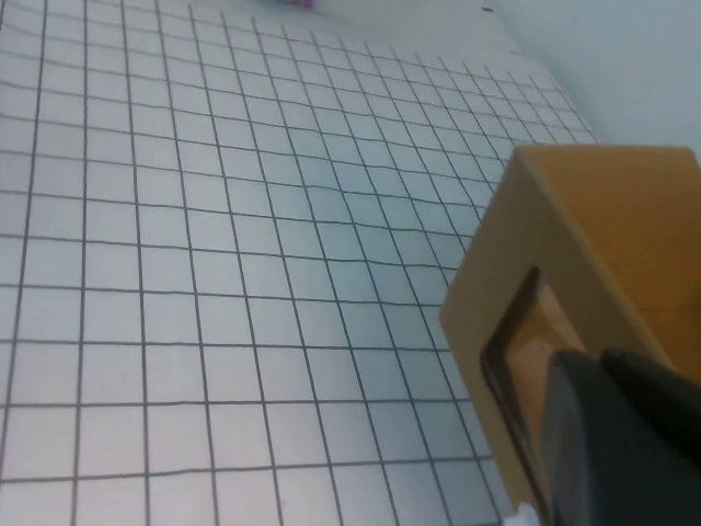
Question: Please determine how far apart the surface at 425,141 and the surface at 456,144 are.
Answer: Approximately 1.8 inches

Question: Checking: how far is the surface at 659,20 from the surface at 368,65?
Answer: Approximately 14.9 inches

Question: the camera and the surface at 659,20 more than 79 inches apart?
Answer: No

